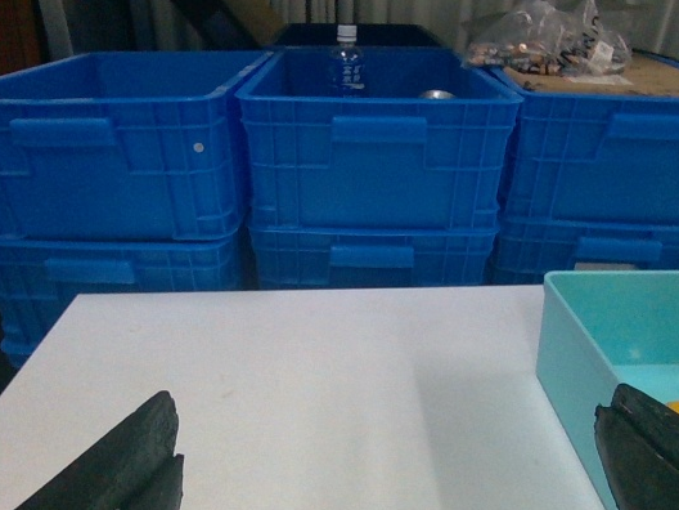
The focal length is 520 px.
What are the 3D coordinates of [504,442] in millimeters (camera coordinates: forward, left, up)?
(397, -129, -147)

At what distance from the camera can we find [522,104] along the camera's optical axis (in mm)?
605

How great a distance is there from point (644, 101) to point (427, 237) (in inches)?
11.26

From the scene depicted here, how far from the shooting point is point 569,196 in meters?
0.647

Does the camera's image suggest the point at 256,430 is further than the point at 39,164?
No

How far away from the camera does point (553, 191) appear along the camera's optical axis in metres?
0.646

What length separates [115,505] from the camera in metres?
0.075

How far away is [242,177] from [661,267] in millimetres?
552

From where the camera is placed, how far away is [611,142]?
61.1 cm

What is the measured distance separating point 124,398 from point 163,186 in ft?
0.751

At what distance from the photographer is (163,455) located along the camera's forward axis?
9.0cm

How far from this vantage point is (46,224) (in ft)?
1.930

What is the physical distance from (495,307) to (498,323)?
3.4 centimetres

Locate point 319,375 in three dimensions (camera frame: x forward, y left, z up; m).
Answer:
(0.471, 0.018, -0.110)

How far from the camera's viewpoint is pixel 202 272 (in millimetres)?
602

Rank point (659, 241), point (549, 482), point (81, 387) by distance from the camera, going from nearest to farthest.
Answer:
1. point (549, 482)
2. point (81, 387)
3. point (659, 241)

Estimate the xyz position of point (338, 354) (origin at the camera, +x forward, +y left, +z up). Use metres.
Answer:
(0.499, 0.000, -0.097)

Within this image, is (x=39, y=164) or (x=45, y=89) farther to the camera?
(x=45, y=89)

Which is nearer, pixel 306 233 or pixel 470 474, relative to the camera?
pixel 470 474

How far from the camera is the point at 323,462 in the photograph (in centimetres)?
38.1

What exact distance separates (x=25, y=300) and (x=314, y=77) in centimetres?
57.1

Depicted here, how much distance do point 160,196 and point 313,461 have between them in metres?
0.335

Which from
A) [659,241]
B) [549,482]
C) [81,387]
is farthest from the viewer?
[659,241]
